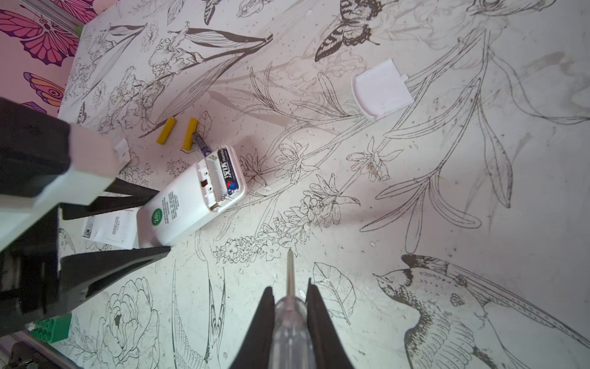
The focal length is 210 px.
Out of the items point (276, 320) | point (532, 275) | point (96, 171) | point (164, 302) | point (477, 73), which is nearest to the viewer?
point (276, 320)

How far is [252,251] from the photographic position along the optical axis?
0.724ft

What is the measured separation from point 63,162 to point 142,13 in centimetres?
52.9

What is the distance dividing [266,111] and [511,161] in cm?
22.1

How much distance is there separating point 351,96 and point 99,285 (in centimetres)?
27.6

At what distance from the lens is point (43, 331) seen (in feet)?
1.067

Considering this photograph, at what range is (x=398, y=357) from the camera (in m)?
0.152

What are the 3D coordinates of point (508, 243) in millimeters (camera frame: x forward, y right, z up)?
(139, 147, -40)

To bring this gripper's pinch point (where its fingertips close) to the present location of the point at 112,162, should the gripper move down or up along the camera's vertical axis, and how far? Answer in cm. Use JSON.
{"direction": "up", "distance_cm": 6.0}

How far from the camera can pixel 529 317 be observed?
0.129 m

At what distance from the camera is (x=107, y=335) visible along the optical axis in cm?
29.2

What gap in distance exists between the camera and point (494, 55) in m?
0.164

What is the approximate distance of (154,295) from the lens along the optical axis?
268 mm

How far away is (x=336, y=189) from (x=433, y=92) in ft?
0.370

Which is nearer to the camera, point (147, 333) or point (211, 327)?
point (211, 327)

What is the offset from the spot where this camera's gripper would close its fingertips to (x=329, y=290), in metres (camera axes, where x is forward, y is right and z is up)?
(0.087, 0.036, -0.040)

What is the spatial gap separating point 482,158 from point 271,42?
0.830ft

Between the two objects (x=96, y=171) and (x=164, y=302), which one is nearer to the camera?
(x=96, y=171)

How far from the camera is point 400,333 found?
0.154m

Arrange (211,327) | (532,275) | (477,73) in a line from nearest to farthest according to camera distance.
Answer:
(532,275)
(477,73)
(211,327)

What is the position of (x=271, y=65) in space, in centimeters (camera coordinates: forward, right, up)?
(26.2, -2.2, 13.5)

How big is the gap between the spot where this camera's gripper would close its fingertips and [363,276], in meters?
0.102

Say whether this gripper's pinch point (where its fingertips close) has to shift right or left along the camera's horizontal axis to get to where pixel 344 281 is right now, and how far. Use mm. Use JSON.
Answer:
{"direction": "right", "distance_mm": 48}

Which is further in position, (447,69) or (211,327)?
(211,327)

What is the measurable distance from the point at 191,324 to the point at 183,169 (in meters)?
0.181

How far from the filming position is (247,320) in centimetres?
20.7

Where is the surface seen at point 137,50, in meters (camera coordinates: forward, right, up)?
(0.426, -0.311, 0.247)
